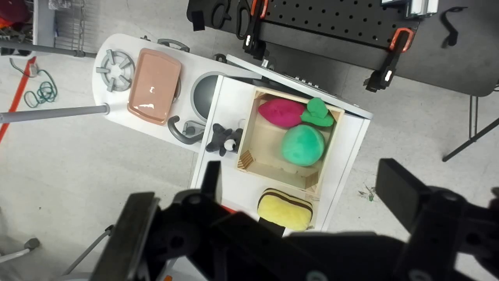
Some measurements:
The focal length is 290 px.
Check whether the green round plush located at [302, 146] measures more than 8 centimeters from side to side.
nope
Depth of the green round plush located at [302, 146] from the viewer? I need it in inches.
16.3 inches
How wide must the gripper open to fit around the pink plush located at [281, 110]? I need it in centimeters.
4.2 centimeters
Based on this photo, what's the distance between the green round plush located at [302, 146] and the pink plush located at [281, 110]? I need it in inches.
2.4 inches
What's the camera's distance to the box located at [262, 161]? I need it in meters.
0.500 meters
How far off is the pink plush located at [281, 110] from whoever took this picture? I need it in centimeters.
42.2 centimeters
